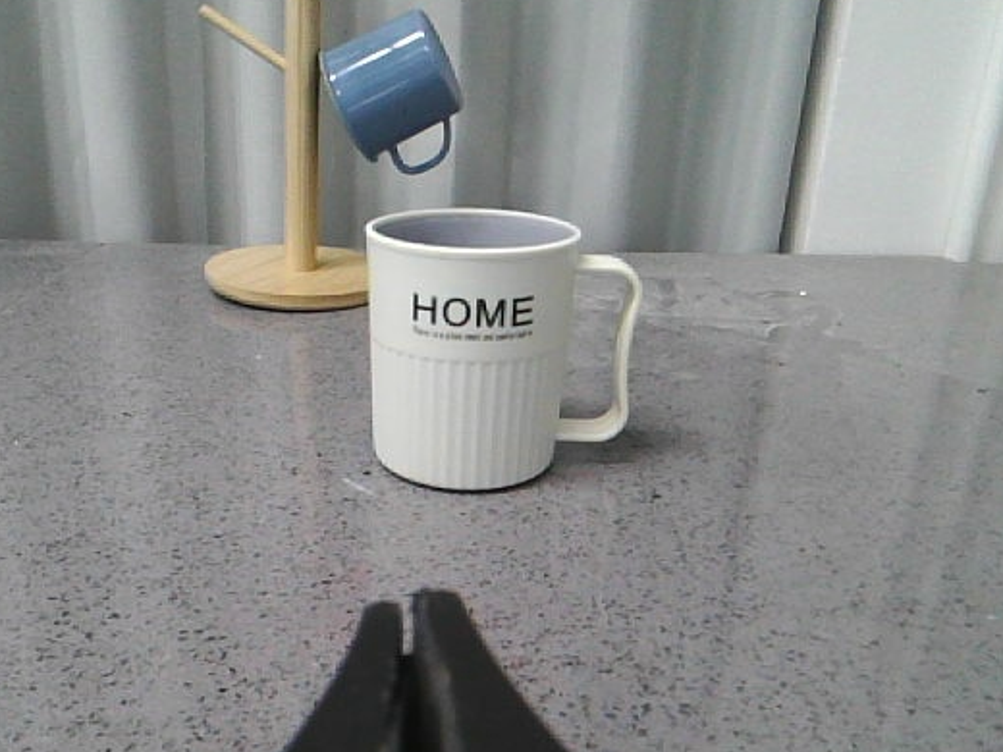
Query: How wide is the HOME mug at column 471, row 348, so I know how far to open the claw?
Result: 10.5cm
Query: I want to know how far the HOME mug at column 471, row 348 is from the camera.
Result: It's about 33.3cm away.
